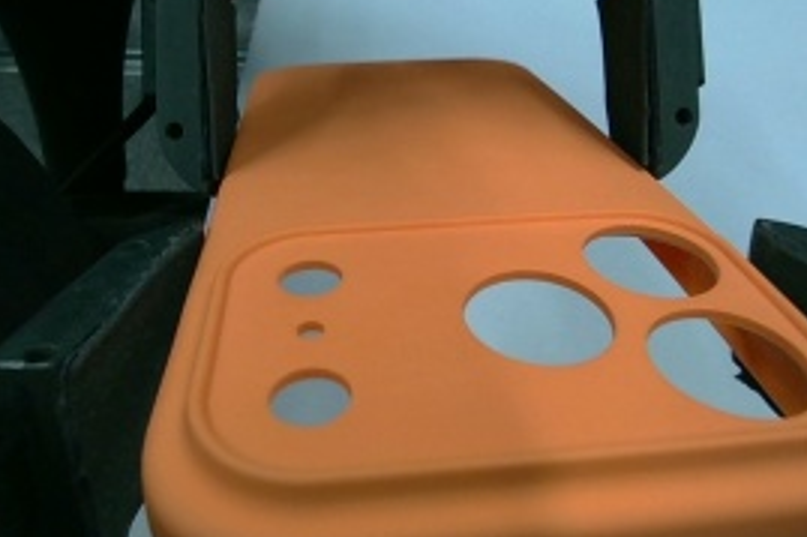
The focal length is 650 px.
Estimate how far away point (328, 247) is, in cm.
8.2
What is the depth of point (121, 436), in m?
0.068
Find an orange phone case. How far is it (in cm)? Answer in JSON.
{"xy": [427, 184], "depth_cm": 9.7}
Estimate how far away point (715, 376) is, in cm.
23.3
